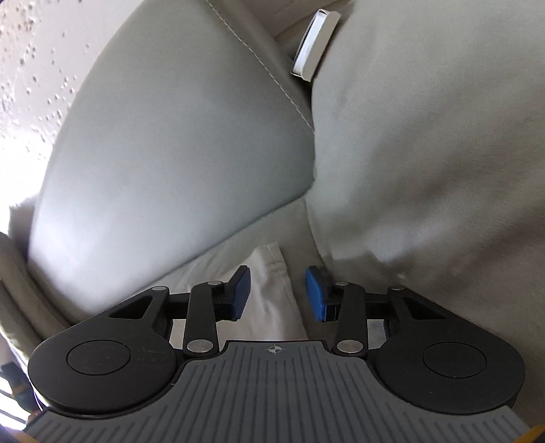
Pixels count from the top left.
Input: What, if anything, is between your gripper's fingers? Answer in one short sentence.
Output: A fold of soft grey material is between your fingers.
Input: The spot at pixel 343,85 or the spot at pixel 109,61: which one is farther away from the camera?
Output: the spot at pixel 109,61
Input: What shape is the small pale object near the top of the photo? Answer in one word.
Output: Rectangular
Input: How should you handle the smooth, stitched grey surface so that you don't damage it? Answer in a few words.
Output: Gently, without scratching it.
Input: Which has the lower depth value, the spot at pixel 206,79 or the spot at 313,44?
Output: the spot at 313,44
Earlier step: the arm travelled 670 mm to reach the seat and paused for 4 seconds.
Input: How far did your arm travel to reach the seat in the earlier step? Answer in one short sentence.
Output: Your arm travelled 670 mm.
